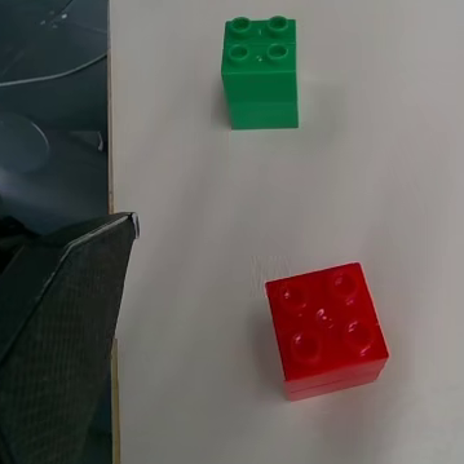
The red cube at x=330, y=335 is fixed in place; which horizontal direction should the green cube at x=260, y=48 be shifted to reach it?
Right

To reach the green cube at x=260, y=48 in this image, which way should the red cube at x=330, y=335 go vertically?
Up

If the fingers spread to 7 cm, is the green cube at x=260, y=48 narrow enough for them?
Yes

